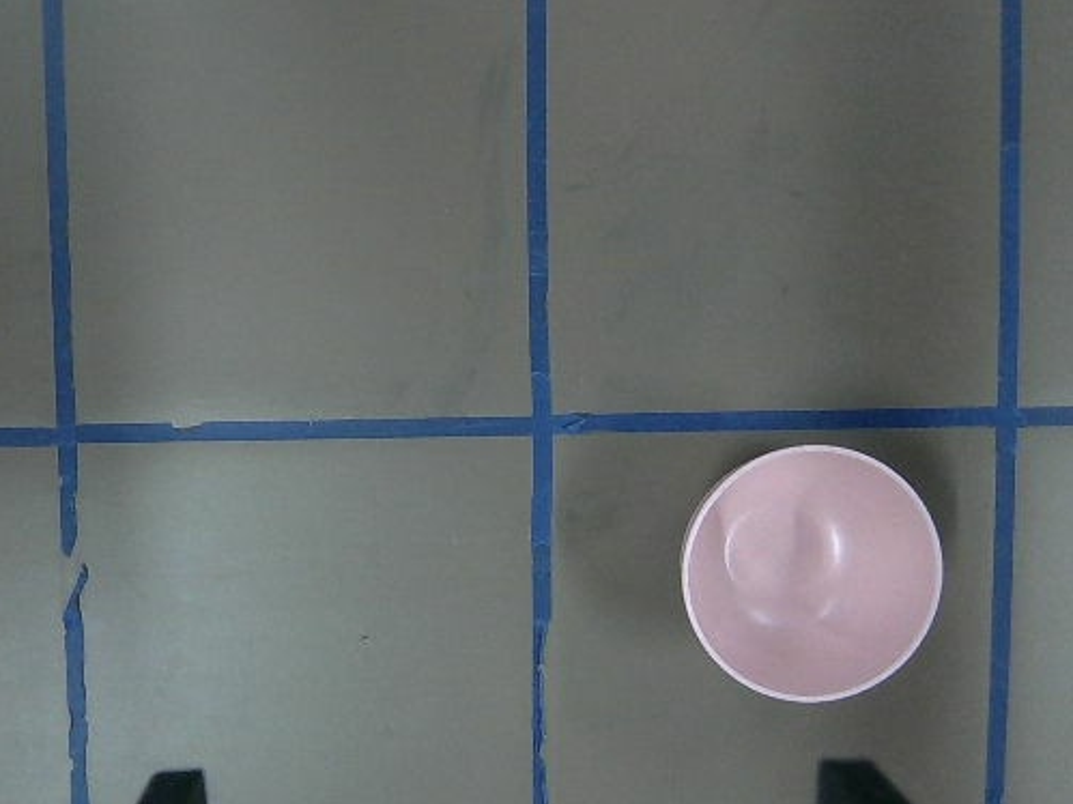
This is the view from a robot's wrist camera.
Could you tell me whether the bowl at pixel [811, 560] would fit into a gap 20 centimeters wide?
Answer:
yes
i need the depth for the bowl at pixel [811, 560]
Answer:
51.0 centimeters
